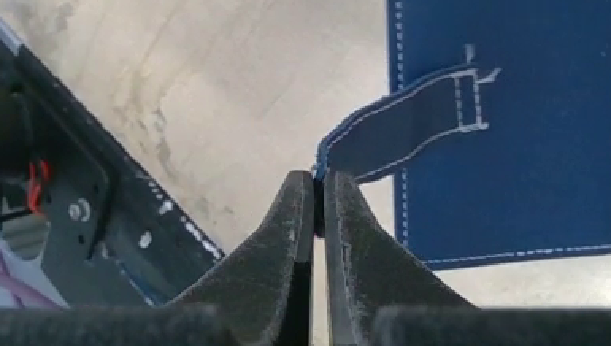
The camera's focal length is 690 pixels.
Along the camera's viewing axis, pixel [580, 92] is 8 in out.
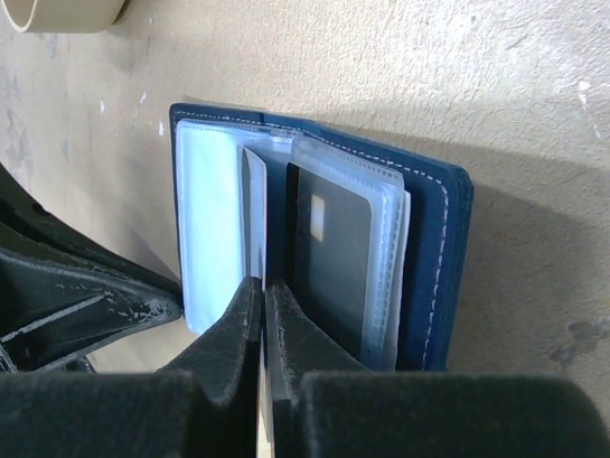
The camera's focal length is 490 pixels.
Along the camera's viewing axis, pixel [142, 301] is 8 in out.
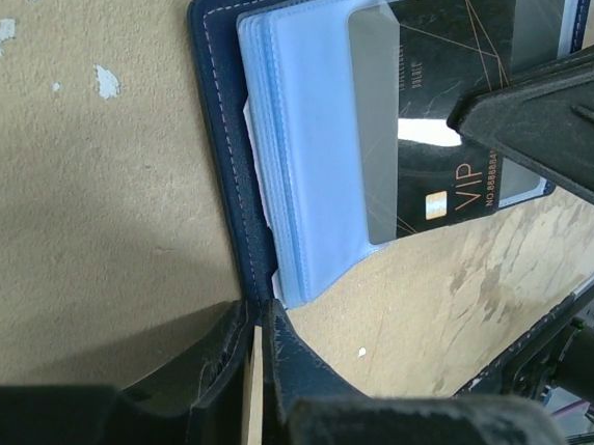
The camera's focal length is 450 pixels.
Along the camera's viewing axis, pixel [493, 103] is 6 in out.
